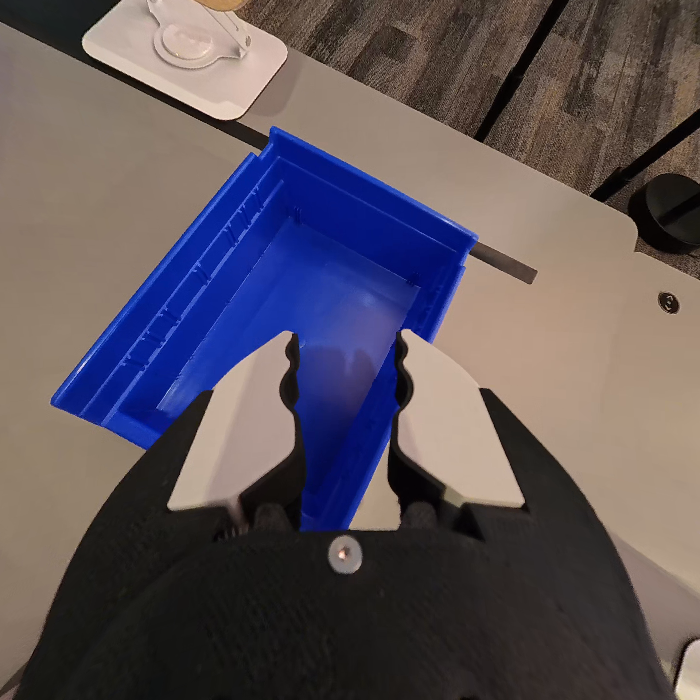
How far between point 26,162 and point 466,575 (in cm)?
54.4

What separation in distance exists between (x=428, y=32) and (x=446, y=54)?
6.26 inches

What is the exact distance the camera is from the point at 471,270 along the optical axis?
37.4 centimetres

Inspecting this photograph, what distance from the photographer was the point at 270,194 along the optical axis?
0.303m

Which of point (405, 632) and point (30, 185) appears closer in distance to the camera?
point (405, 632)

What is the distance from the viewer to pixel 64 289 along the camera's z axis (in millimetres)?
309

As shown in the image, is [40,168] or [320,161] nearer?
[320,161]

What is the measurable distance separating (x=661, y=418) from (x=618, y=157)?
173.2 cm

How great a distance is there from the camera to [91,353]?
0.661ft

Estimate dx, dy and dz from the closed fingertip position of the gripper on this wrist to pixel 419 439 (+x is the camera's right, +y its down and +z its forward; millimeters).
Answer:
(19, 29, -69)

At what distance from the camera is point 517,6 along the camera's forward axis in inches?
64.12

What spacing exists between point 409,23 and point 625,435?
6.905 ft

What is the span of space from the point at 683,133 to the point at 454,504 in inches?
32.04

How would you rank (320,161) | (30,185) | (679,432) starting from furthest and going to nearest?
(679,432)
(30,185)
(320,161)

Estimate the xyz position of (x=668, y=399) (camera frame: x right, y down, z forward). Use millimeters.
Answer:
(428, 66, 394)

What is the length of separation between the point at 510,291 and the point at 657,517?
0.324 meters

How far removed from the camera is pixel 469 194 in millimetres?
401

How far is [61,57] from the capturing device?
0.371 m

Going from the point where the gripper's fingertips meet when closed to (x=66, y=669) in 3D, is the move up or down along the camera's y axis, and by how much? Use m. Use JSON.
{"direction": "down", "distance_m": 0.051}

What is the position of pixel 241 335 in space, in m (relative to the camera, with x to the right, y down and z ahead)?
(-0.118, -0.016, 0.317)

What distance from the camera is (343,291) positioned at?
13.51 inches

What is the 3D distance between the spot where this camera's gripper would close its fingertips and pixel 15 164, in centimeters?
46.9

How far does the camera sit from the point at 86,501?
0.883 feet

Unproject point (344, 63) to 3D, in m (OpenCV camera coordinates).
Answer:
(-0.027, -1.354, 1.387)

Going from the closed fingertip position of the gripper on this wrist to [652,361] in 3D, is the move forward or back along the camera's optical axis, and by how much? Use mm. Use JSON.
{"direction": "forward", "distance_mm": 259}

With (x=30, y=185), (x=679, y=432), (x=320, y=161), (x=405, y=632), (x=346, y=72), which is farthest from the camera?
(x=346, y=72)
